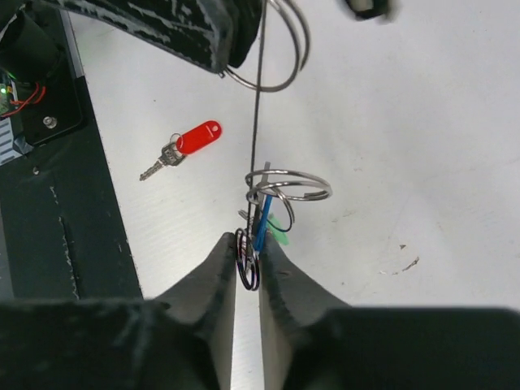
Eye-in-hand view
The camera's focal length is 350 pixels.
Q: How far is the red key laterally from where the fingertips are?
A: left: 4.3 cm
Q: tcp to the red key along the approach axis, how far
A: 19.1 cm
